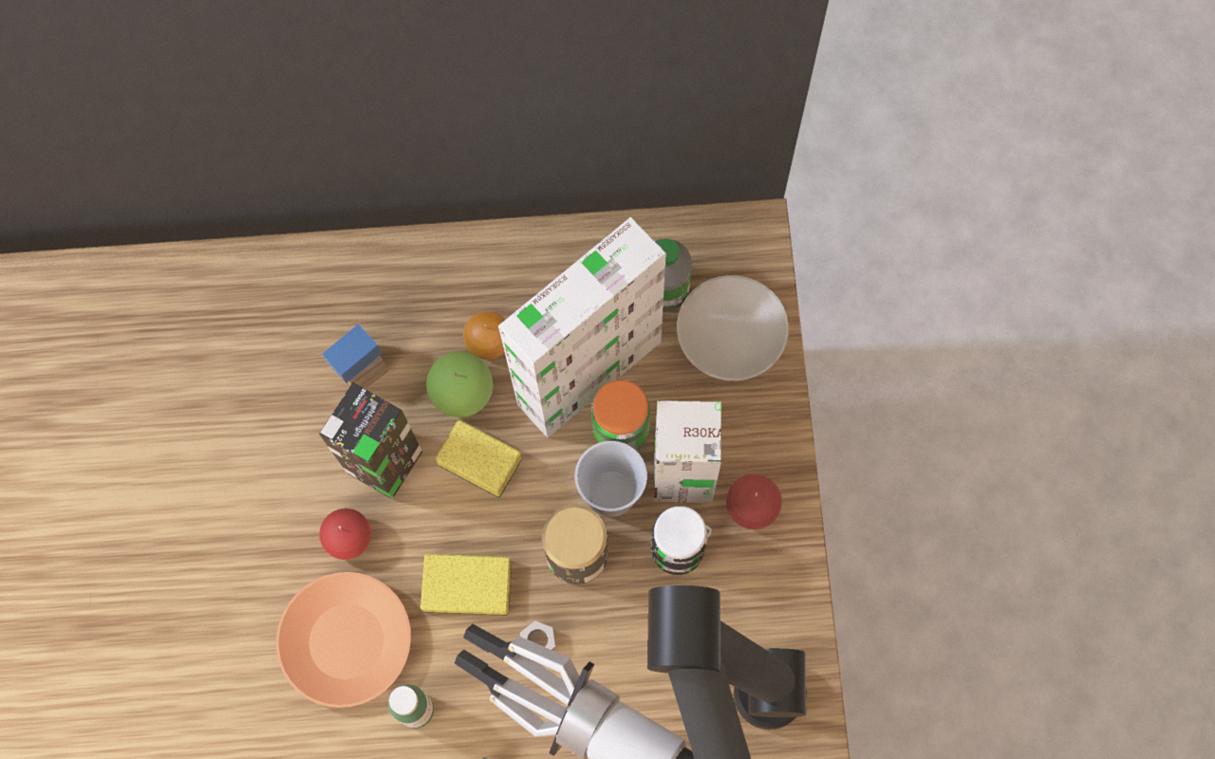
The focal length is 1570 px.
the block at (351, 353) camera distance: 1.88 m
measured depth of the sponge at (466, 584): 1.85 m
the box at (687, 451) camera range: 1.72 m
